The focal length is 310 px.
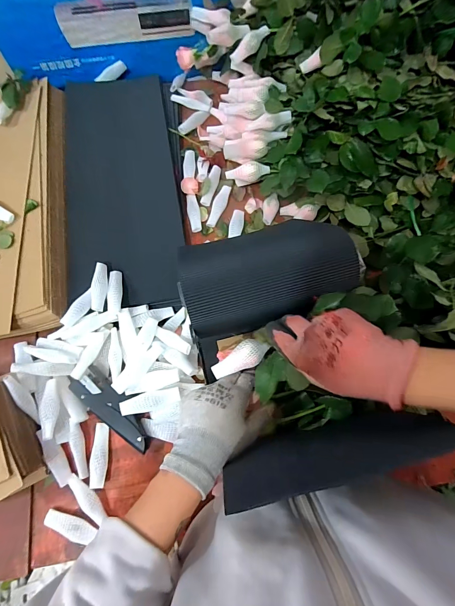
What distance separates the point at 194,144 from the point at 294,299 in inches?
18.69

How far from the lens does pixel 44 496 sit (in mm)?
456

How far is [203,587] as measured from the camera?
0.803 feet

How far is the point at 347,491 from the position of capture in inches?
10.77

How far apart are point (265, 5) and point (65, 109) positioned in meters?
0.452

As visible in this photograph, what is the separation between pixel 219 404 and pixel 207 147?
0.554 metres

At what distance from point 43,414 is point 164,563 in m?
0.294

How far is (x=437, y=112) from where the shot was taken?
1.849 feet

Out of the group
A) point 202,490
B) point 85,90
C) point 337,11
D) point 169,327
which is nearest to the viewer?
point 202,490

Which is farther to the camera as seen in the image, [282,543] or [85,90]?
[85,90]

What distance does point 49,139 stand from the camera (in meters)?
0.624

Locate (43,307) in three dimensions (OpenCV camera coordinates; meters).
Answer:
(-0.296, 0.008, 0.492)

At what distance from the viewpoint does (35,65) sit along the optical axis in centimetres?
69.6

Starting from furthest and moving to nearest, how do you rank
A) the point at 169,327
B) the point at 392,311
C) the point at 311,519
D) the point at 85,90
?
the point at 85,90
the point at 169,327
the point at 392,311
the point at 311,519

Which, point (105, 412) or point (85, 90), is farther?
point (85, 90)

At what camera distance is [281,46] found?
606mm

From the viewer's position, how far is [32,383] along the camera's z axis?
49.3 centimetres

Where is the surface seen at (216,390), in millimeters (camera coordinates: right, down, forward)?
(-13, 104, 360)

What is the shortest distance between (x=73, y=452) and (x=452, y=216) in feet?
2.552

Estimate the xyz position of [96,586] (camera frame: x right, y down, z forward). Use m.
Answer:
(-0.110, 0.239, 0.257)

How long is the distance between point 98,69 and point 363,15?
1.907 feet

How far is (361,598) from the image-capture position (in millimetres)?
183

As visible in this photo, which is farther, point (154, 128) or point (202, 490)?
point (154, 128)
